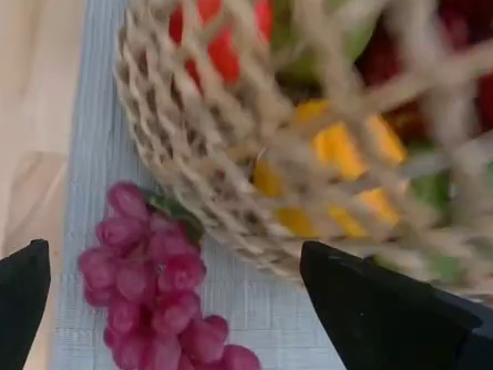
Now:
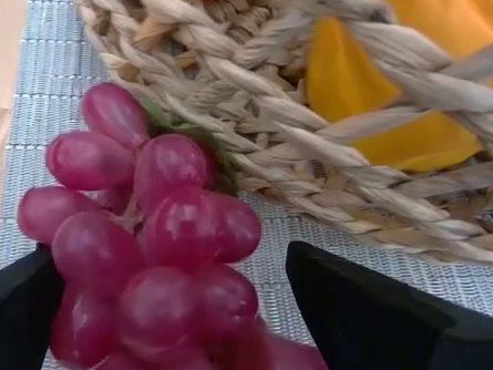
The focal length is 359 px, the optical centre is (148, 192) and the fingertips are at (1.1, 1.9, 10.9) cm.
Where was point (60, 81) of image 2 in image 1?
[100, 133]
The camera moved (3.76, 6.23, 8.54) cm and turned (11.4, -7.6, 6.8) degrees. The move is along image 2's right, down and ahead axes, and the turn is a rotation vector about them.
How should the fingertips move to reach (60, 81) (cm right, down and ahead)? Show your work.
In image 1: (100, 133)
Lens distortion: small
Without the rotation = (100, 133) rotated by (-11.4, 7.6, -6.8) degrees = (146, 208)
Shift in y = 208 − 81 = 127 px
Pixels from centre = 208 − 192 = 16 px
Depth = (focal length × move down − pixels from centre × move ahead) / shift = (359 × 6.23 − 16 × 8.54) / 127 = (2236.57 − 136.64) / 127 = 2099.93 / 127 = 16.5 cm
Right of the camera = (x − centre x) × depth / focal length = (60 − 148) × 16.5 / 359 = -4.0 cm
Down from the camera = (y − centre y) × depth / focal length = (81 − 192) × 16.5 / 359 = -5.1 cm
Offset = (right, down, depth) − fingertips = (-4.0, -5.1, 16.5) − (1.1, 1.9, 10.9) = (-5.1, -7.0, 5.6) cm
Would the fingertips close on that exact spot? no
